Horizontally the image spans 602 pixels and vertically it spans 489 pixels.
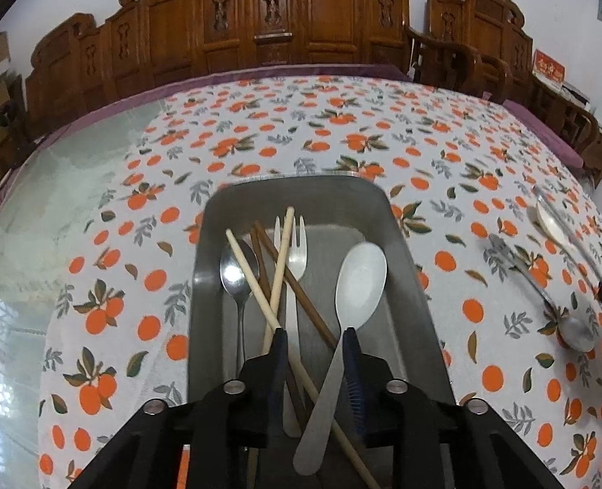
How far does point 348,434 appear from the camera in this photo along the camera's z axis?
12.8 centimetres

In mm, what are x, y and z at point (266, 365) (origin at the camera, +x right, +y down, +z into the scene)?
(-13, 43, 90)

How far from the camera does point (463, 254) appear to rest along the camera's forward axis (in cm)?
21.0

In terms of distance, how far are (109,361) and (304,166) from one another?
0.867ft

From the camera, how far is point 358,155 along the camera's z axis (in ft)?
0.99

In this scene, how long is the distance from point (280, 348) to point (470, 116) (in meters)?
0.57

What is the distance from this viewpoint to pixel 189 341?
11.4 cm

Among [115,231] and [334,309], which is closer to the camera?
[334,309]

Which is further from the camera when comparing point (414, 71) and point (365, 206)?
point (414, 71)

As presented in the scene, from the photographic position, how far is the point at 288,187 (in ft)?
0.64

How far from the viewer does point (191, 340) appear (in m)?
0.12

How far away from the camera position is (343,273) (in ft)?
0.59

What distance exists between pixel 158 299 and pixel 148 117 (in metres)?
0.42

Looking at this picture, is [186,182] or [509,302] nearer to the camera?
[509,302]

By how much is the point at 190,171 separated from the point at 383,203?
226mm

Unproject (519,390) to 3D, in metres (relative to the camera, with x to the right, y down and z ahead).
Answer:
(0.165, 0.107, 0.130)

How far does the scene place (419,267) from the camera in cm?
20.2

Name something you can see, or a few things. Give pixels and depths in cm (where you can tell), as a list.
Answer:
- metal spoon [238,274]
- metal tray [299,181]: 19.2 cm
- white spoon [360,284]: 17.4 cm
- white plastic fork [292,252]: 19.9 cm
